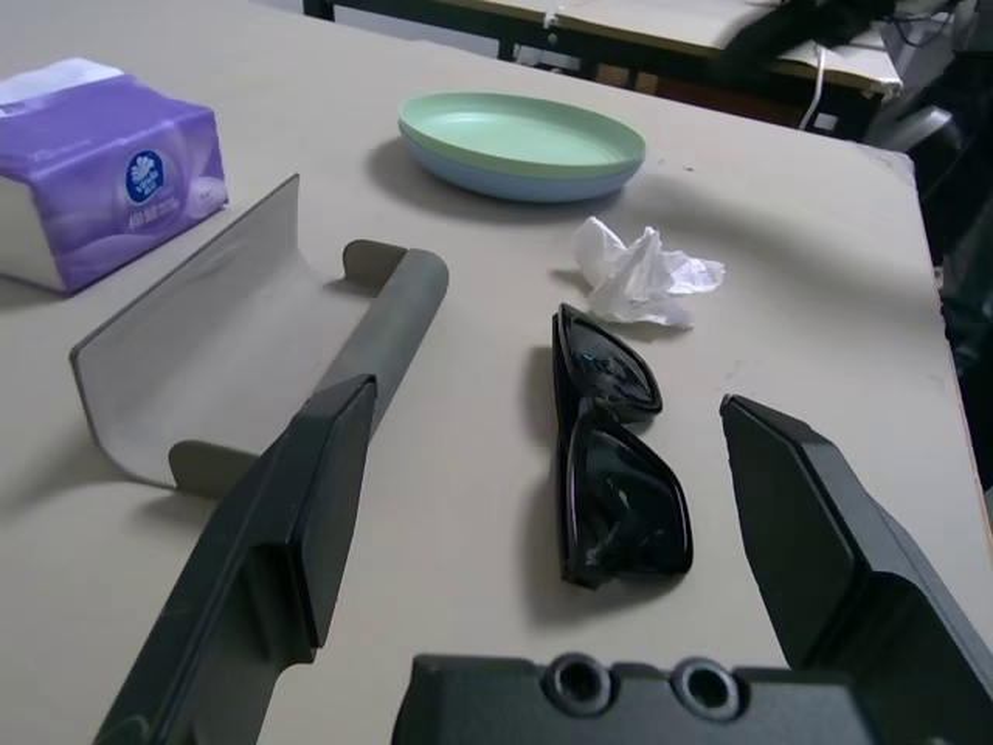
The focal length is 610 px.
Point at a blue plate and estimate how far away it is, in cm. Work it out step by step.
Position in the image: (512, 183)
Endpoints: (419, 164), (619, 188)
Size in pixels = √((619 − 419)² + (188 − 164)²) = 201 px
True size ≈ 14.7 cm
Distance = focal length × true size ÷ size in pixels = 610 × 14.7 ÷ 201 = 44.6 cm
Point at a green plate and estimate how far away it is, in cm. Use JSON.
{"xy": [522, 132], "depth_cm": 52.7}
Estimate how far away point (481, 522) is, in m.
0.23
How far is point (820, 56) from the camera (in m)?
0.99
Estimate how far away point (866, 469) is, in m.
0.27
